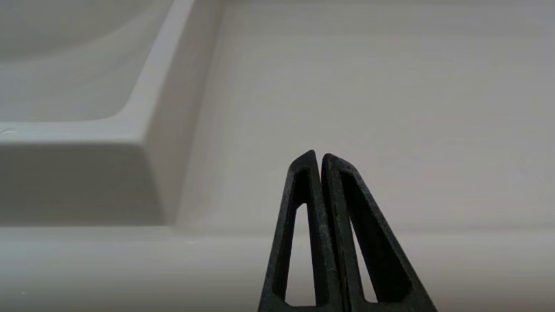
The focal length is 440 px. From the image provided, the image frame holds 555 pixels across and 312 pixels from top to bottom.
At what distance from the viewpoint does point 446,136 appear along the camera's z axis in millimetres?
280

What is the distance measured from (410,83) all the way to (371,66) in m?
0.036

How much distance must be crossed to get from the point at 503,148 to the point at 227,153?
17.3 centimetres

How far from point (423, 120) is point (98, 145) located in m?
0.206

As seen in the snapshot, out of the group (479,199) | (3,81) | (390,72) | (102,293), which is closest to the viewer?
(102,293)

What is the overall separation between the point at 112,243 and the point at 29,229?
0.134ft

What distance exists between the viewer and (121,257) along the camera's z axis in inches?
7.47

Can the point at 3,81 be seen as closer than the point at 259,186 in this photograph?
No

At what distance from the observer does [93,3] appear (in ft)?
1.471

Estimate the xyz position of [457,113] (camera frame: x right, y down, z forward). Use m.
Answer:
(0.125, -0.029, 0.300)

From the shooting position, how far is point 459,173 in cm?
25.3

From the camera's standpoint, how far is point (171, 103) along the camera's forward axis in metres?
0.238

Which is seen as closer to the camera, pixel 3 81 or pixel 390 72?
pixel 390 72

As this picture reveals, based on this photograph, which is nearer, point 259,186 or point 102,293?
point 102,293

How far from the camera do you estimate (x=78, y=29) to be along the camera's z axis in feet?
1.492

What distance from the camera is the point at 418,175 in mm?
252

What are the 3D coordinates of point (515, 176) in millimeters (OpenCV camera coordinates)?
(140, 12, 251)

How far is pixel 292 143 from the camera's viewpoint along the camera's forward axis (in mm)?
277

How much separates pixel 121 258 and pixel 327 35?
0.275 meters

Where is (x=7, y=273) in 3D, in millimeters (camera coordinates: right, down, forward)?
(-114, 50, 185)

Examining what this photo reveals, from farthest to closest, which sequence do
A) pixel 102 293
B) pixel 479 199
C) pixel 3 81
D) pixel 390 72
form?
pixel 3 81 → pixel 390 72 → pixel 479 199 → pixel 102 293

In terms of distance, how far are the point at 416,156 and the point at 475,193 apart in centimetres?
4.1

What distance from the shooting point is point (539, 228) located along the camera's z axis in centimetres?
21.8
